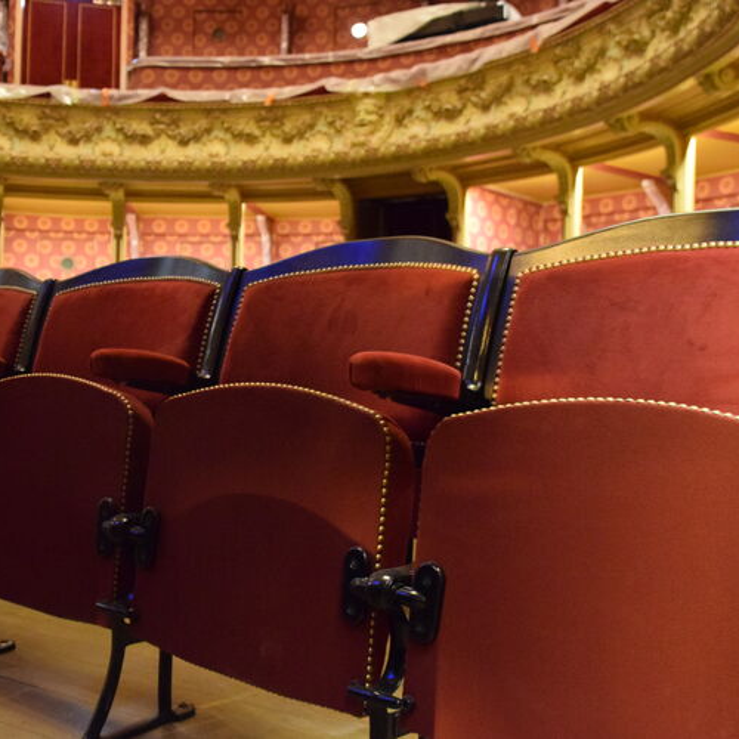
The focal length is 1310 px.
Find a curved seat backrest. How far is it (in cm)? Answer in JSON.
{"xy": [356, 317], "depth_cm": 230.0}
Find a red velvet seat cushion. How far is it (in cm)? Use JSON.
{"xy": [272, 532], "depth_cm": 189.8}
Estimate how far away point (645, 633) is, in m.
1.552
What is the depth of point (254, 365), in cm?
238.9
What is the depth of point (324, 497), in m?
1.853
